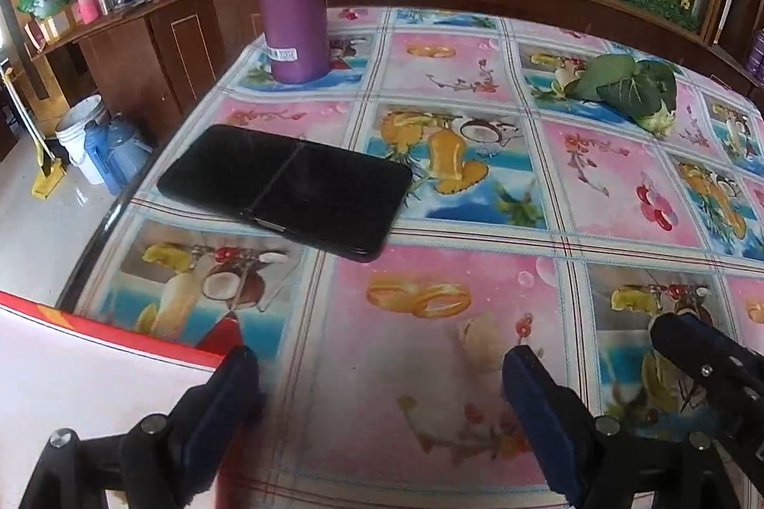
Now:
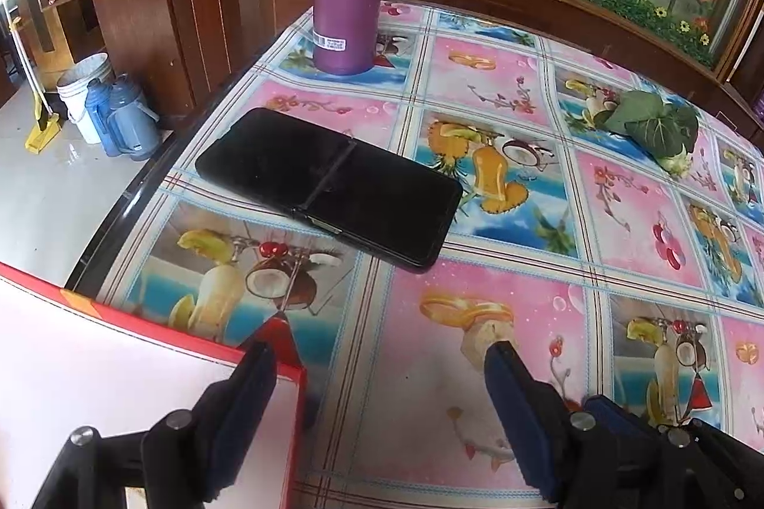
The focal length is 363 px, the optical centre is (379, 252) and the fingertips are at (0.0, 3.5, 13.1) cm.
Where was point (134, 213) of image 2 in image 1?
[106, 235]
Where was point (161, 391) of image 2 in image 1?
[126, 392]
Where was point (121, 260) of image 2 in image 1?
[95, 277]
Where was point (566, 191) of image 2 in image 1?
[532, 163]
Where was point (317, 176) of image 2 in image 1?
[264, 180]
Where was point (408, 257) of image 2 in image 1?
[353, 246]
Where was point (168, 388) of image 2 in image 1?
[131, 388]
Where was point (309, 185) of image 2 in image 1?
[256, 190]
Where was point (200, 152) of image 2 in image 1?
[162, 173]
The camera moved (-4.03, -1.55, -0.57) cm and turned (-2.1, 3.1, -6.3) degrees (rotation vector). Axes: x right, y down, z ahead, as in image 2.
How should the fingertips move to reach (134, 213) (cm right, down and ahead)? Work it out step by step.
Same point in image 1: (106, 235)
Lens distortion: too large to triangulate
Depth ≈ 19.8 cm
Right of the camera ≈ -16.1 cm
Down from the camera ≈ -2.6 cm
From the fingertips = (right, down, depth) - fingertips = (-16.1, -2.6, 19.8) - (0.0, 3.5, 13.1) = (-16.1, -6.1, 6.7) cm
If I closed now, would that point be between the fingertips? no
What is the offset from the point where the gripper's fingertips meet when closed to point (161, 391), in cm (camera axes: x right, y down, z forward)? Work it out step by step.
Same point in image 1: (126, 392)
Lens distortion: too large to triangulate
Depth ≈ 14.2 cm
Right of the camera ≈ -10.5 cm
Down from the camera ≈ 6.7 cm
From the fingertips = (right, down, depth) - fingertips = (-10.5, 6.7, 14.2) - (0.0, 3.5, 13.1) = (-10.5, 3.2, 1.1) cm
If I closed now, would that point be between the fingertips? no
